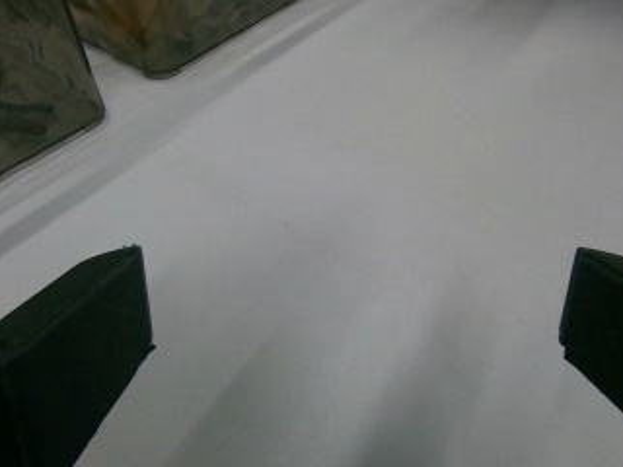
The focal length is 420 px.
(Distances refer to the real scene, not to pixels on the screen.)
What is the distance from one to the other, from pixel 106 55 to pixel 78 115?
0.06m

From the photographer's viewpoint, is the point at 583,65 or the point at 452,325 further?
the point at 583,65

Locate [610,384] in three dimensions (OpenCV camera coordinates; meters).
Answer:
(0.053, 0.027, 0.073)

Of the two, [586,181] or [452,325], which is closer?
[452,325]

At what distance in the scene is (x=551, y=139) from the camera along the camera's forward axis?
205 millimetres

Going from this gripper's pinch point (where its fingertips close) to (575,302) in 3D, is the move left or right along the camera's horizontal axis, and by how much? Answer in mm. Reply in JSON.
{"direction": "right", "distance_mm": 39}

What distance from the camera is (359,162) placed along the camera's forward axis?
0.18 meters

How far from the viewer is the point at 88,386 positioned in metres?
0.07

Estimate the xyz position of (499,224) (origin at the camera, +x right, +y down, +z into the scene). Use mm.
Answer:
(76, -4, 169)

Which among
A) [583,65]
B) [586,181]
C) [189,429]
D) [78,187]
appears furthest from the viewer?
[583,65]

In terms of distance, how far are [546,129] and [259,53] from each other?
154mm

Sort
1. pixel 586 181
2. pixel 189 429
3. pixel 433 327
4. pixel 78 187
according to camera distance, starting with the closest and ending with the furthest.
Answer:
pixel 189 429
pixel 433 327
pixel 78 187
pixel 586 181

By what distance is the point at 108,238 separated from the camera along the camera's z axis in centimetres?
15.1

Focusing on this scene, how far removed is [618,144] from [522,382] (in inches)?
5.76

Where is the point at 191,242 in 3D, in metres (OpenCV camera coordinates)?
(-0.043, 0.003, 0.153)

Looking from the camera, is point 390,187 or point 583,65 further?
point 583,65

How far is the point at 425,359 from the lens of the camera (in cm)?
13.2

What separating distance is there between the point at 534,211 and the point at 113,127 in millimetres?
184

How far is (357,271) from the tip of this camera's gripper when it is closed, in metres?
0.04

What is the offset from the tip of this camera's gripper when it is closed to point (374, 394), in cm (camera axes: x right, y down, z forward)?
(0.8, 4.0, 1.1)

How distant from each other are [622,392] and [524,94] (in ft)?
0.65

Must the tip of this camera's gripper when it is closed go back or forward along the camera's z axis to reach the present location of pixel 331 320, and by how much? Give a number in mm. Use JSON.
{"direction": "forward", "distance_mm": 25}

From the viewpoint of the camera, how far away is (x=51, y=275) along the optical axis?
0.463ft

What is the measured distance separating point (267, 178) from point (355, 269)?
0.06 meters

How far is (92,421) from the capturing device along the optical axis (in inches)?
2.69

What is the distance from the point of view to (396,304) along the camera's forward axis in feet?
0.47

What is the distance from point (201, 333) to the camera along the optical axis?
0.435 ft
